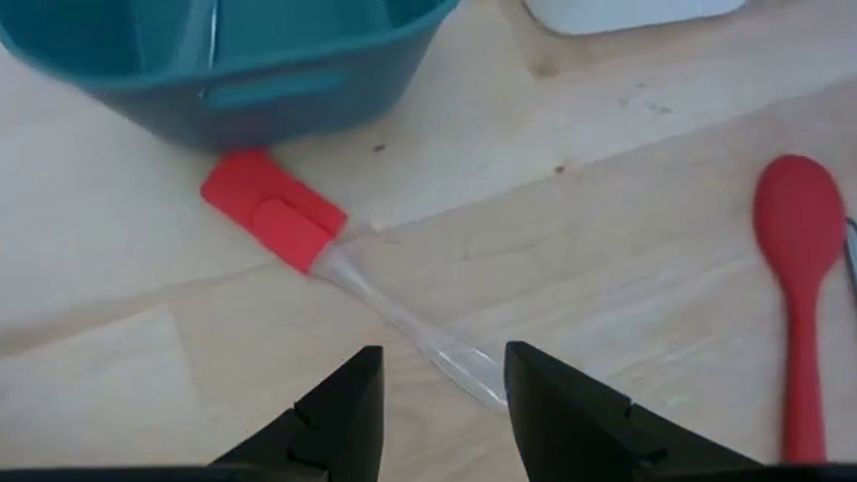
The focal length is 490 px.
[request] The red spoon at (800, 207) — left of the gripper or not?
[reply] No
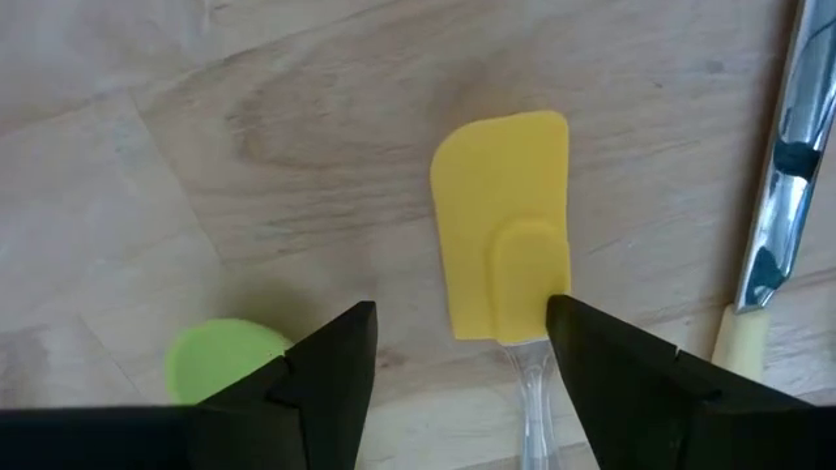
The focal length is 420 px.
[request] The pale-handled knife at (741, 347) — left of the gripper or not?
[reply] No
